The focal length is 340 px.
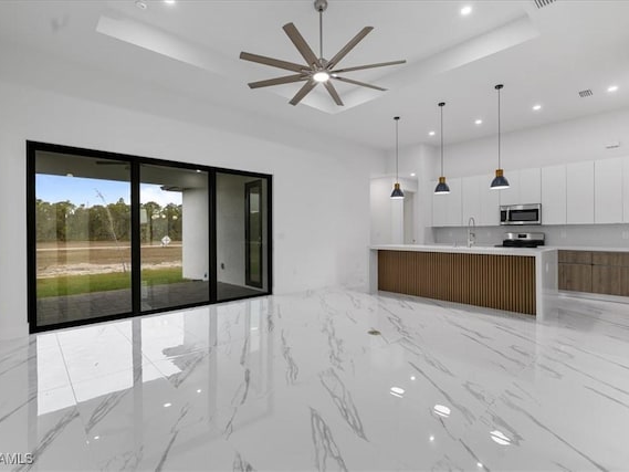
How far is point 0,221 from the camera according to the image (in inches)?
140

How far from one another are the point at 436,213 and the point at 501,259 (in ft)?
9.57

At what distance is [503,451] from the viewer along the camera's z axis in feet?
5.77

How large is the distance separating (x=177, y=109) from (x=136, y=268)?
2.34 metres

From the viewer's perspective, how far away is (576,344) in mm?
3436

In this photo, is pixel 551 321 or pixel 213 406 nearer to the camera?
pixel 213 406

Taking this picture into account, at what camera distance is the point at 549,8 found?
3118mm

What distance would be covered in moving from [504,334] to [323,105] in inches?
168

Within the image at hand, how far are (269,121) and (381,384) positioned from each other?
192 inches

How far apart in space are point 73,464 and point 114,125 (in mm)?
3964

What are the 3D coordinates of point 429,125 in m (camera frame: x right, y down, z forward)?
(2.15, -2.07, 6.32)

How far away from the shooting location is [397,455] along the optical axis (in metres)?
1.73

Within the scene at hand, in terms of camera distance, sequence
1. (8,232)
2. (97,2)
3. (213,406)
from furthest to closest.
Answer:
(8,232), (97,2), (213,406)

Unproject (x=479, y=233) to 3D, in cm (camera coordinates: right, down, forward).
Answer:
(360, -5, 740)

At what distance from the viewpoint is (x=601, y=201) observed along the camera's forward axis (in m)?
5.66

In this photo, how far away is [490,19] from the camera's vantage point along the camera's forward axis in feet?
11.9

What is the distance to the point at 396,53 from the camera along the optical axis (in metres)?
4.32

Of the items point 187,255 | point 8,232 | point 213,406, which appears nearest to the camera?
point 213,406

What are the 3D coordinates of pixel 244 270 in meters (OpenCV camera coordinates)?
(-1.25, 0.61, 6.01)

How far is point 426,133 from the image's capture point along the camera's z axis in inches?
268

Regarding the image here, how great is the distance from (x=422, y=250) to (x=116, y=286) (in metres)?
4.66

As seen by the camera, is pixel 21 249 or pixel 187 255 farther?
pixel 187 255

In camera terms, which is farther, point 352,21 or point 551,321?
point 551,321
